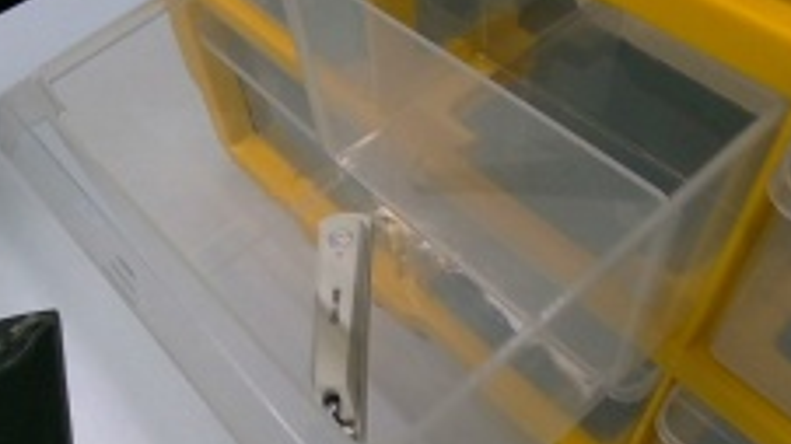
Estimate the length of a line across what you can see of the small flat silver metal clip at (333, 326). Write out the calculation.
Real size ≈ 1.5 cm
Opposite edges: (312, 326), (368, 328)
Size in the image = √((368 - 312)² + (328 - 326)²) = 56 px
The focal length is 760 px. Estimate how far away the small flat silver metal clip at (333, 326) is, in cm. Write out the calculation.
Depth = focal length · real size / size in the image = 760 · 1.5 / 56 = 20.4 cm
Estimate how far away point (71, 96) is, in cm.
17.6
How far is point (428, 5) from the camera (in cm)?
23.5
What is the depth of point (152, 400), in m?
0.339
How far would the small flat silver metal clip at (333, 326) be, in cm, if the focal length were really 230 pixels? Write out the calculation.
Depth = focal length · real size / size in the image = 230 · 1.5 / 56 = 6.2 cm
